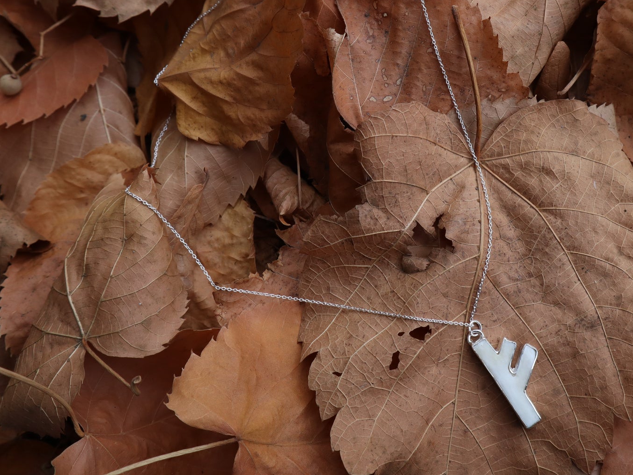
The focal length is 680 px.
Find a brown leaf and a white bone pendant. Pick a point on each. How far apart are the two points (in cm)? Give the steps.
Brown leaf: at (513, 301), depth: about 20.6 cm
White bone pendant: at (511, 374), depth: about 19.8 cm
Offset in the image plane: about 2.0 cm
Depth offset = 20.6 - 19.8 = 0.8 cm
Straight-line distance = sqrt(offset in the image plane^2 + depth offset^2) = sqrt(2.0^2 + 0.8^2) = 2.2 cm
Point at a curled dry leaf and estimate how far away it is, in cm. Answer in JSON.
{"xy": [247, 33], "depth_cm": 22.4}
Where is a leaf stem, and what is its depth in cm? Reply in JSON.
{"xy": [18, 378], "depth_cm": 20.4}
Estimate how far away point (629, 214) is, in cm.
20.3
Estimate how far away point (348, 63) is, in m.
0.22
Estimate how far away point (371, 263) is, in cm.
20.7
